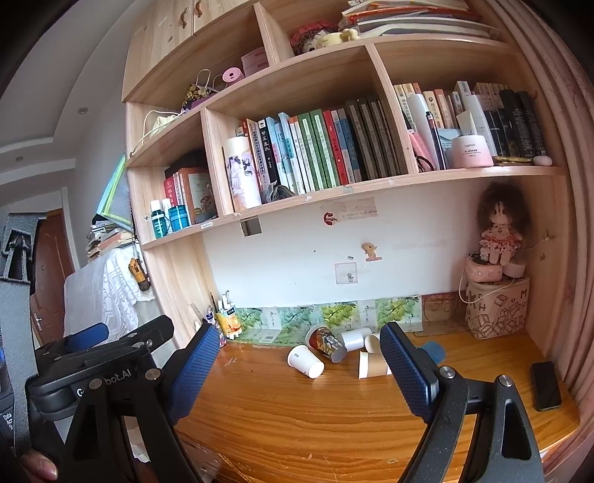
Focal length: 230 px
Prompt: In terms of distance to the camera, which is greater: the spot at pixel (x=276, y=130) or the spot at pixel (x=154, y=185)?
Response: The spot at pixel (x=154, y=185) is farther.

Prompt: I want the one farther from the camera, the spot at pixel (x=466, y=133) or the spot at pixel (x=174, y=174).
Response: The spot at pixel (x=174, y=174) is farther.

Prompt: How far off is the spot at pixel (x=279, y=451) from whoever took this picture?
Response: 13.5 inches from the camera.

Prompt: how far between the spot at pixel (x=154, y=185) and the spot at pixel (x=174, y=174)
Response: Estimated: 3.4 inches.

Prompt: How far does the camera sit from the spot at pixel (x=306, y=104)?
Response: 20.7 inches.

Prompt: how far away is the spot at pixel (x=252, y=357) from the camera in this shot
Response: About 28.3 inches from the camera.

